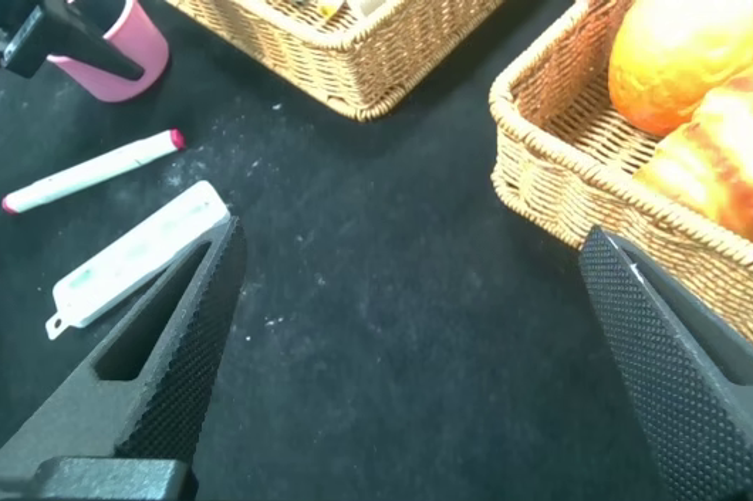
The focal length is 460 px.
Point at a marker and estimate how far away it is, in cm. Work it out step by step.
Position in the image: (147, 149)
Endpoints: (3, 208), (182, 136)
Size in pixels = √((182 - 3)² + (208 - 136)²) = 193 px
Real size ≈ 15.6 cm
Distance from the camera = focal length · real size / size in pixels = 460 · 15.6 / 193 = 37.2 cm
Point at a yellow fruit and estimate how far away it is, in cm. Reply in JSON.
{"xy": [689, 41], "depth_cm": 20.6}
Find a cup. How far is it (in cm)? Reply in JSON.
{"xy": [134, 36], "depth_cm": 36.8}
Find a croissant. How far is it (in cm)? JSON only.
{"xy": [743, 163], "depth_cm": 18.4}
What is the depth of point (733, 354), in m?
0.080
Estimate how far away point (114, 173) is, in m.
0.360
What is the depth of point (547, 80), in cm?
24.8
